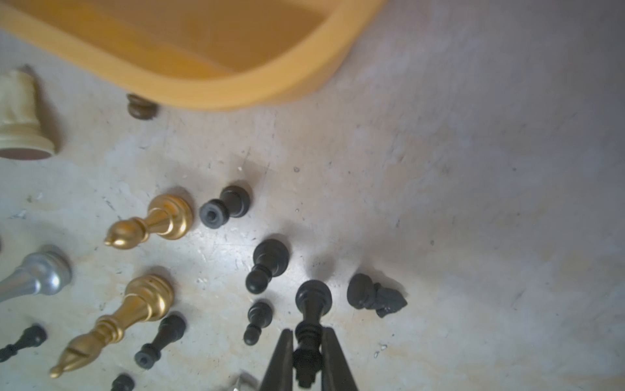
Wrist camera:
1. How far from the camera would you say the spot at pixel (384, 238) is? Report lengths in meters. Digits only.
0.119
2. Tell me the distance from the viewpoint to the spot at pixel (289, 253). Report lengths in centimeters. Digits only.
12.8
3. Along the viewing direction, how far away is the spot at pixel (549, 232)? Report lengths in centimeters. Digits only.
10.8
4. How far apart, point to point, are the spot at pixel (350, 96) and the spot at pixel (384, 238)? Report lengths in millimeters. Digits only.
70
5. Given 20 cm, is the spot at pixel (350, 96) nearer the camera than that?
Yes.
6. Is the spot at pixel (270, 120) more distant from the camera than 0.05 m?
Yes.
